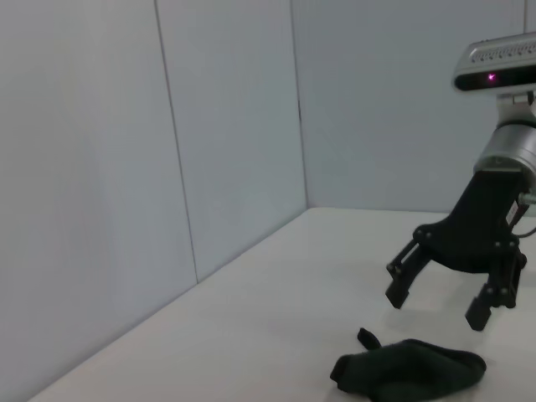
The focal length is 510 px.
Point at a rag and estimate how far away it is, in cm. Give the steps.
Location: (410, 372)
Edges: (338, 359), (472, 386)
Size in pixels = √((472 - 338)² + (386 - 359)²) = 137 px
Actual size ≈ 12.2 cm
Distance from the camera = focal length · actual size / size in pixels = 510 · 12.2 / 137 = 45.4 cm
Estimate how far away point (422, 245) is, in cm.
44.3
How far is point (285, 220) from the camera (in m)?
0.963
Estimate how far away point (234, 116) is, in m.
0.785
